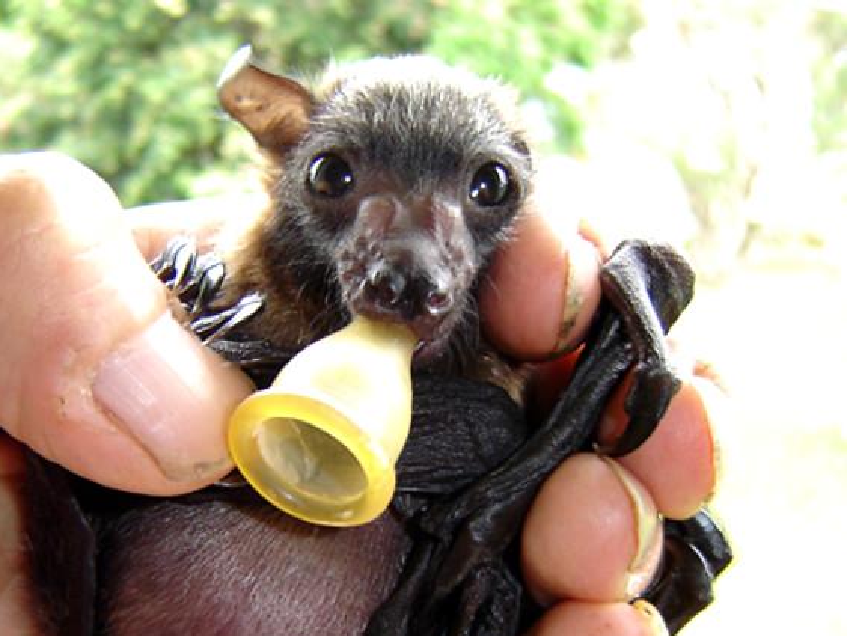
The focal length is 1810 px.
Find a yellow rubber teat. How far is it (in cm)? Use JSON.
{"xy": [330, 425], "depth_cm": 18.9}
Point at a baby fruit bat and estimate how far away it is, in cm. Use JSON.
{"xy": [473, 461], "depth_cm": 24.2}
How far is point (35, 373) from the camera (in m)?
0.21
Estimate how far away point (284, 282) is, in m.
0.26
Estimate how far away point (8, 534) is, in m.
0.26
